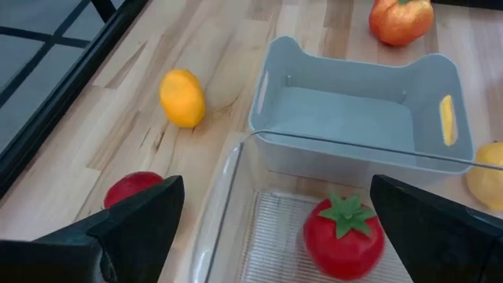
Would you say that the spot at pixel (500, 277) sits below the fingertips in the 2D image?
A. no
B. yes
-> B. yes
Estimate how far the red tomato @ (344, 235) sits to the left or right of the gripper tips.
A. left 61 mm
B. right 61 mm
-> B. right 61 mm
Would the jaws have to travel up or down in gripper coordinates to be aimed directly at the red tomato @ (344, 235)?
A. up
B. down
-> B. down
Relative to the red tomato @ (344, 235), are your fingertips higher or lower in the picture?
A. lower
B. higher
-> B. higher
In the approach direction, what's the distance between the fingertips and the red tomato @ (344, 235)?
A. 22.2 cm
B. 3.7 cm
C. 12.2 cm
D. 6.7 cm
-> D. 6.7 cm
